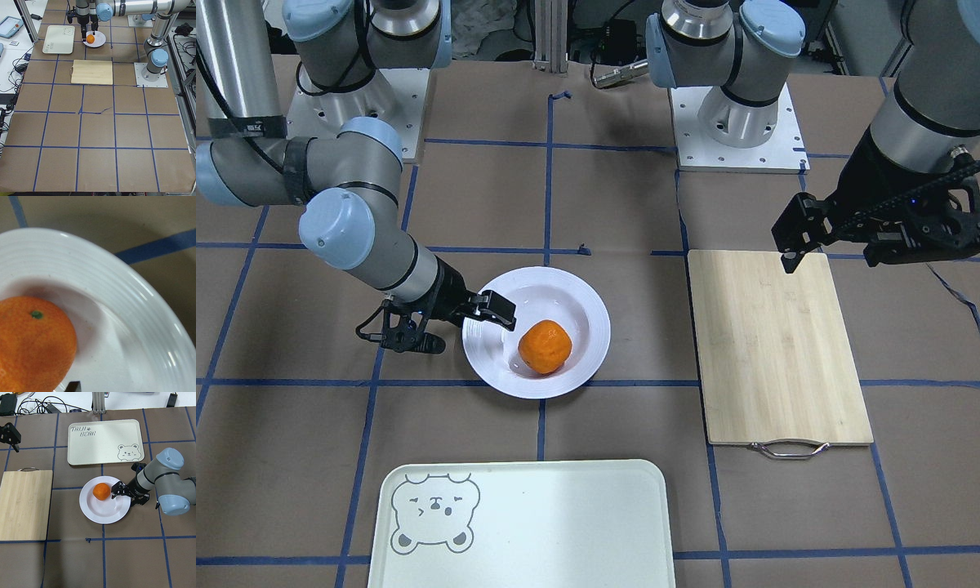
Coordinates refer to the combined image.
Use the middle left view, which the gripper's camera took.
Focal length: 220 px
<question>Is the target, the orange at <24, 350>, left or right of where the fingers are? Reply in plain English.</question>
<answer>Left, as far as I can tell.</answer>
<question>How far vertically does the round plate at <133, 297> sit from the gripper's forward line, in the gripper's own frame in metres? Reply in plain English.</question>
<answer>Looks like 0.067 m up.</answer>
<question>The orange at <24, 350> — depth in metres? Reply in plain English.</question>
<answer>Roughly 0.123 m from the viewpoint.</answer>
<question>What is the up/down distance the TCP must travel in the tool frame to align with the orange at <24, 350> in metres? Reply in plain English.</question>
<answer>Nudge it 0.036 m up.</answer>
<question>how much left or right till im lined up with the round plate at <133, 297>
(in metres) Reply in plain English.</question>
<answer>Maybe 0.010 m to the left.</answer>
